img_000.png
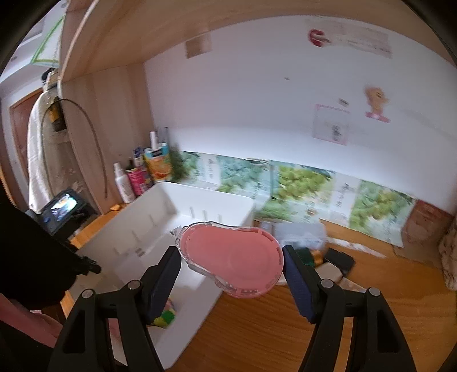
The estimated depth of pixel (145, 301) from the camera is 6cm.
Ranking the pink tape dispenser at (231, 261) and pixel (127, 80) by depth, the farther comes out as pixel (127, 80).
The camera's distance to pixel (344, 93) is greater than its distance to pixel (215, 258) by 13cm.
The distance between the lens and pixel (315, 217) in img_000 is 37cm.
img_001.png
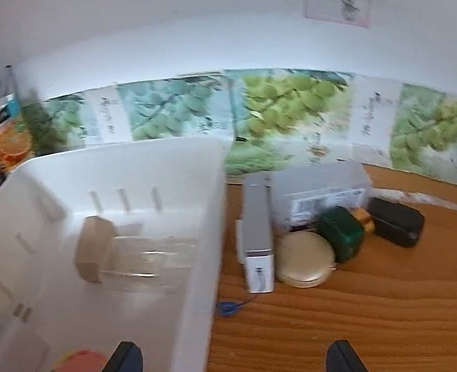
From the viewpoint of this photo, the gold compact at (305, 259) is 25cm away.
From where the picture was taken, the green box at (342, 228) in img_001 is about 25cm away.
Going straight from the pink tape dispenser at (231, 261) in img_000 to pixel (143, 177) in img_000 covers 50cm.
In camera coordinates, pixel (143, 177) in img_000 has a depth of 50cm.
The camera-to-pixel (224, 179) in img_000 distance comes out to 51cm.
